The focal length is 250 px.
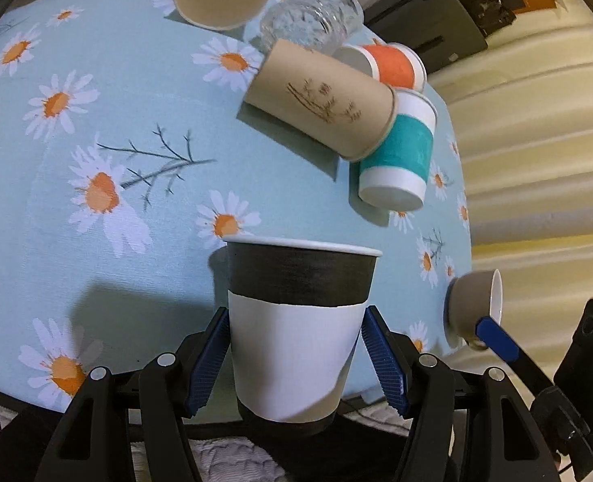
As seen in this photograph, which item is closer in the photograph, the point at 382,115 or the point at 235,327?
the point at 235,327

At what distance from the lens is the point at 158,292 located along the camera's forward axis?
0.374ft

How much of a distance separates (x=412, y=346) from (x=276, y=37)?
8.89 inches

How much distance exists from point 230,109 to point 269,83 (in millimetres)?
37

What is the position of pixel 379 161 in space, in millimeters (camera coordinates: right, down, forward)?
(61, -60, 173)

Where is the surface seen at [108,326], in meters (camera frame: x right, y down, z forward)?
(-0.096, 0.042, 0.095)

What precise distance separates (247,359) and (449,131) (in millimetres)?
517

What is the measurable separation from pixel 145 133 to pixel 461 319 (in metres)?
0.369

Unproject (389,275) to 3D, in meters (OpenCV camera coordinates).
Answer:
(0.086, 0.031, 0.220)

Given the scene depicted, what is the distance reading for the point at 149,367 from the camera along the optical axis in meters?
0.065

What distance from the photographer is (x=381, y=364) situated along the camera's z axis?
0.085 m

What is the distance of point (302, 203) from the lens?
0.173 metres

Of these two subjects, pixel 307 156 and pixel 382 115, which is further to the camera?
pixel 307 156

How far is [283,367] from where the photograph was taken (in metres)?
0.086

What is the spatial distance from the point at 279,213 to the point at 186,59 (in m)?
0.135

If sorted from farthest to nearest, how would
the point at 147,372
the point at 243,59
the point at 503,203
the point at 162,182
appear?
the point at 503,203, the point at 243,59, the point at 162,182, the point at 147,372

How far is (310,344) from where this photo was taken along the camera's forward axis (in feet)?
0.282

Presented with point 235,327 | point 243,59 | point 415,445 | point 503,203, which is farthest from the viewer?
point 503,203

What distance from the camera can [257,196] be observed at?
0.154m

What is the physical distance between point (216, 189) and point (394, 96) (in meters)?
0.133

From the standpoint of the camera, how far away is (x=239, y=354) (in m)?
0.096

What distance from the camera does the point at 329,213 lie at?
0.608ft
